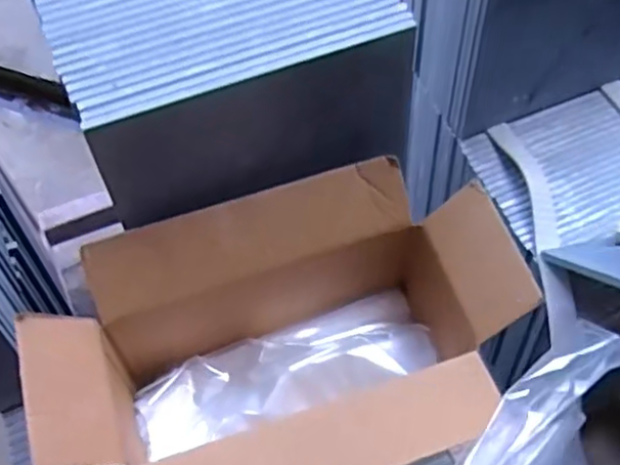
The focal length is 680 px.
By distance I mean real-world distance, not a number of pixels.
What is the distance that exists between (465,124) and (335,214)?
1.148 feet

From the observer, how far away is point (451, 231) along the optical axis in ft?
2.18

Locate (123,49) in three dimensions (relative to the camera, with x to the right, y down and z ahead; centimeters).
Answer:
(-16.3, -15.8, 61.2)

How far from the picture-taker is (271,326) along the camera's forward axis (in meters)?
0.75

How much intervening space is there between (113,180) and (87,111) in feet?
0.22

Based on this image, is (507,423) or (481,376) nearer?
(507,423)

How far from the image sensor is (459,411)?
59.2 cm

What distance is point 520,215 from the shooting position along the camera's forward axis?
88.6 cm

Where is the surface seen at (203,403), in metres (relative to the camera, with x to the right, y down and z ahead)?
(-0.112, 0.179, 0.708)

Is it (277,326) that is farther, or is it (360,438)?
(277,326)

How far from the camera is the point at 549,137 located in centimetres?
95.9

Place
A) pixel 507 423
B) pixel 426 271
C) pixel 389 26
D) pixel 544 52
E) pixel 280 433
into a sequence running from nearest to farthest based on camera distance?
pixel 507 423 → pixel 280 433 → pixel 389 26 → pixel 426 271 → pixel 544 52

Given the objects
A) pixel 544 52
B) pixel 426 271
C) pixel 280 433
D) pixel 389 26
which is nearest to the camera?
pixel 280 433

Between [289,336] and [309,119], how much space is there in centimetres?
24.5

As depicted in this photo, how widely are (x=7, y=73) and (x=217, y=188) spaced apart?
1.41 metres

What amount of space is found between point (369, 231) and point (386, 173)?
0.06 m

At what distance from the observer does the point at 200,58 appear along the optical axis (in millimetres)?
613

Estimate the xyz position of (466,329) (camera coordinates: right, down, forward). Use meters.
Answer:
(0.153, 0.095, 0.661)

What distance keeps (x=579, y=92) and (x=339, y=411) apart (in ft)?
2.13

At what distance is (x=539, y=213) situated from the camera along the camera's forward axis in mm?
881

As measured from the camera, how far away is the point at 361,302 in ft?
2.59

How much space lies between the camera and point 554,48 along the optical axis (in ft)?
2.95
